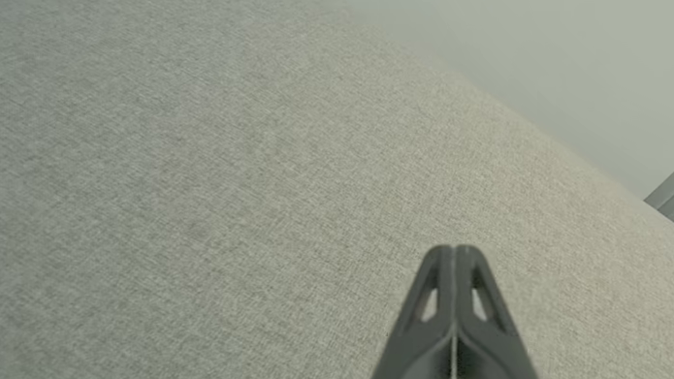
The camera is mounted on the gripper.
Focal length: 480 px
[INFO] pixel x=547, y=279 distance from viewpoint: 0.254 m
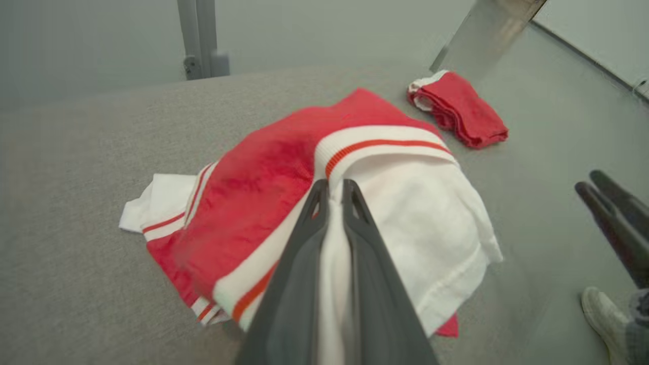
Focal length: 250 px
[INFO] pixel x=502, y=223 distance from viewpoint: 0.320 m
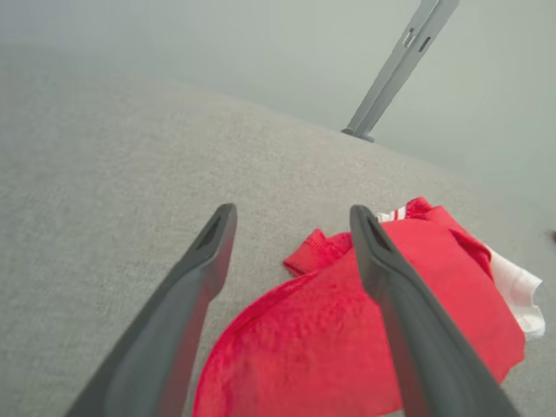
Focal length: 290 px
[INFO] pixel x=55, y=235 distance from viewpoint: 0.190 m
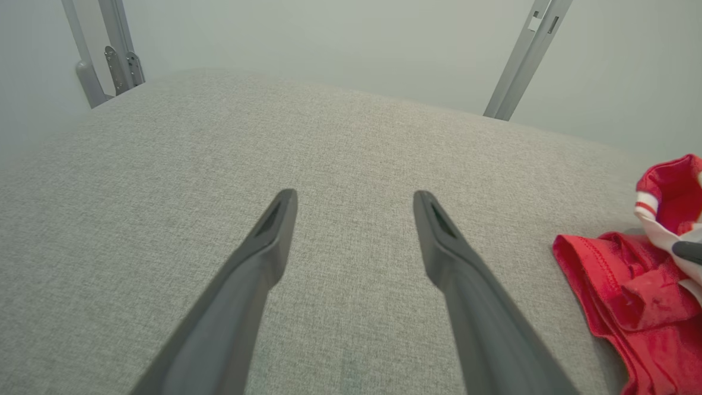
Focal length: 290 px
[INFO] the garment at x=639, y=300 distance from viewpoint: 0.168 m
